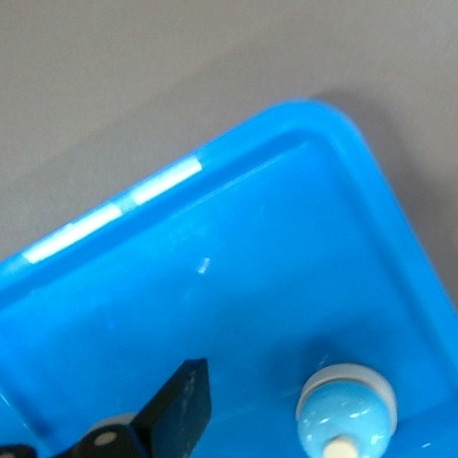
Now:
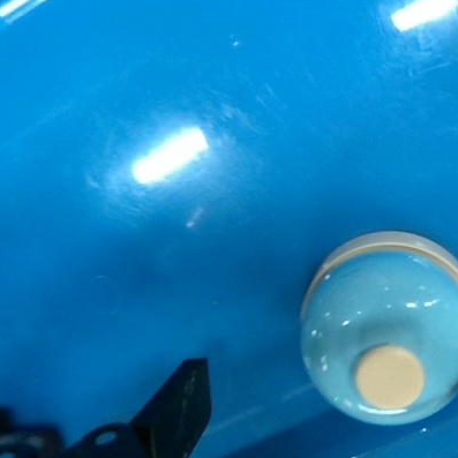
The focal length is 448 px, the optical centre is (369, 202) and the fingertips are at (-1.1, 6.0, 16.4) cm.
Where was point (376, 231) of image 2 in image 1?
[339, 362]
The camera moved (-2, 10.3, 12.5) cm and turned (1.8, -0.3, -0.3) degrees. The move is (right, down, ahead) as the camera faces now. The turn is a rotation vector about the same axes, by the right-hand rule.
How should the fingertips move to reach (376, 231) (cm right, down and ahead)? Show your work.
In image 1: (339, 362)
Lens distortion: small
With the camera's turn undone = (339, 362) rotated by (-1.8, 0.3, 0.3) degrees = (340, 378)
Disparity in y = 378 - 231 = 147 px
Pixels from centre = 378 - 202 = 176 px
Depth = (focal length × move down - pixels from centre × move ahead) / disparity = (448 × 10.3 - 176 × 12.5) / 147 = (4614.4 - 2200) / 147 = 2414.4 / 147 = 16.4 cm
Right of the camera = (x - centre x) × depth / focal length = (376 - 369) × 16.4 / 448 = 0.3 cm
Down from the camera = (y - centre y) × depth / focal length = (231 - 202) × 16.4 / 448 = 1.1 cm
Offset = (right, down, depth) - fingertips = (0.3, 1.1, 16.4) - (-1.1, 6.0, 16.4) = (1.4, -4.9, 0.0) cm
Between the fingers? no
